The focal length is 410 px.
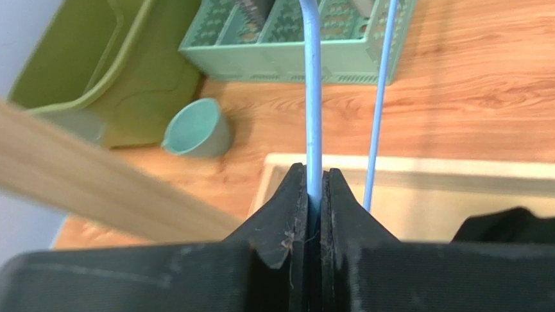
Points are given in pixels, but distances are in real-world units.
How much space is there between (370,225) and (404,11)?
504 mm

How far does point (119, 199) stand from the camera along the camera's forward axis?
317mm

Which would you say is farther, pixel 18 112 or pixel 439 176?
pixel 439 176

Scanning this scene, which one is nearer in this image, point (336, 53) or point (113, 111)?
point (336, 53)

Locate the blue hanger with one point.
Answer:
[312,86]

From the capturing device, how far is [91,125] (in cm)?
65.4

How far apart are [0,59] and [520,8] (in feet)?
2.69

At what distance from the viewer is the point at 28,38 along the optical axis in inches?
30.76

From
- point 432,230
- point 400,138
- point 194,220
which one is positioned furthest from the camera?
point 400,138

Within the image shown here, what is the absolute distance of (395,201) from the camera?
44.1 cm

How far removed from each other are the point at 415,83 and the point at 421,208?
6.57 inches

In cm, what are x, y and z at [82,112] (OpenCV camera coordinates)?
(-26.8, -6.2, 59.8)

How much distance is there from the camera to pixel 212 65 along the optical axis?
26.13 inches

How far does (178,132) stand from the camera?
2.059ft

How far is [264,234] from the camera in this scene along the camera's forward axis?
90mm

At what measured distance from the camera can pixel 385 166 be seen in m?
0.41

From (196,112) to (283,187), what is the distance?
519 mm

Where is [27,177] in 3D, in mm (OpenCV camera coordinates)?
(-151, 13, 267)
